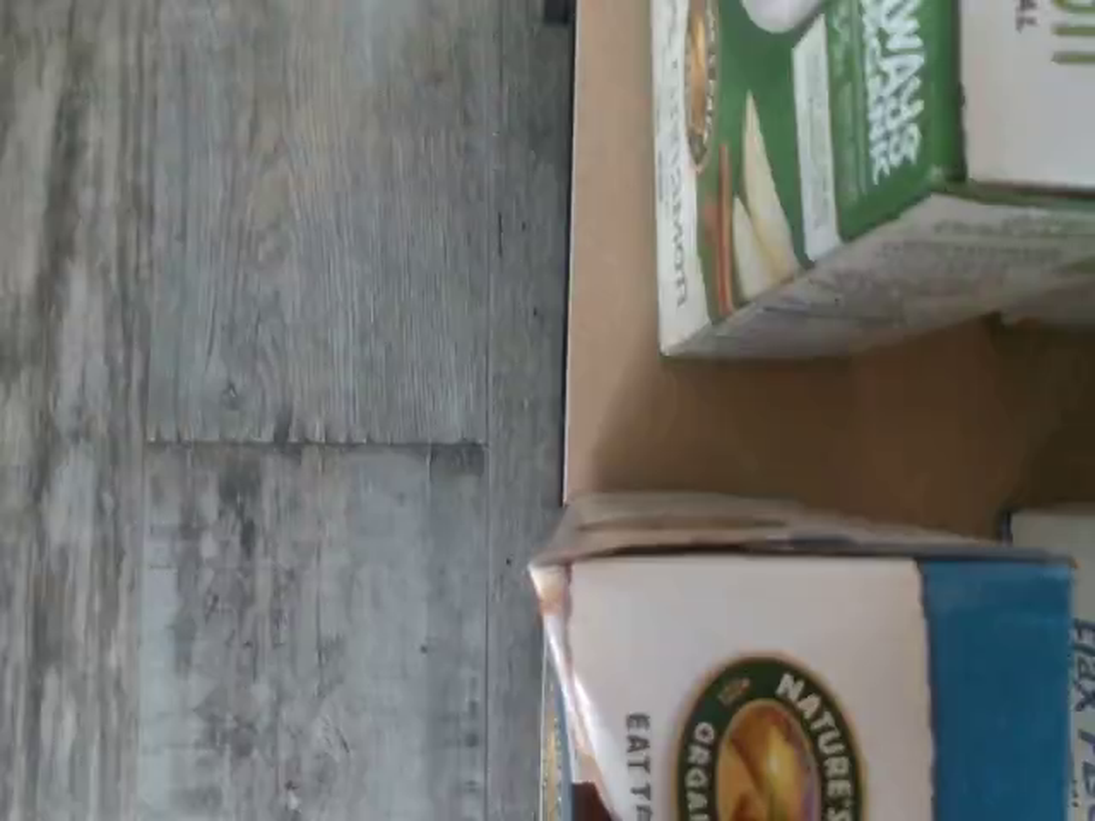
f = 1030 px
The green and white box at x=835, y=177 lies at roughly 16.5 centimetres from the camera.
